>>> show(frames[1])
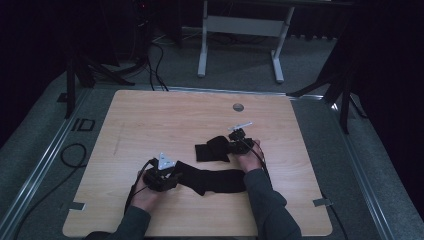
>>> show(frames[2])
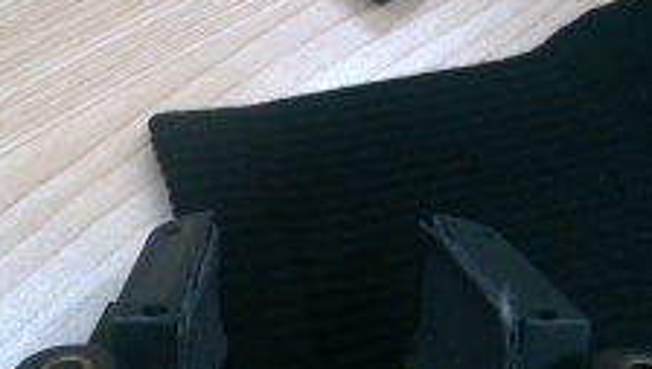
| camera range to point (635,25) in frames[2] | 16.9 cm. |
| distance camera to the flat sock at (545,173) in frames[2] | 12.9 cm. |
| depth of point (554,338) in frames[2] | 7.3 cm. |
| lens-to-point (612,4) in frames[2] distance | 17.3 cm. |
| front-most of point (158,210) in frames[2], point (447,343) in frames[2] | Point (447,343) in frames[2]. |
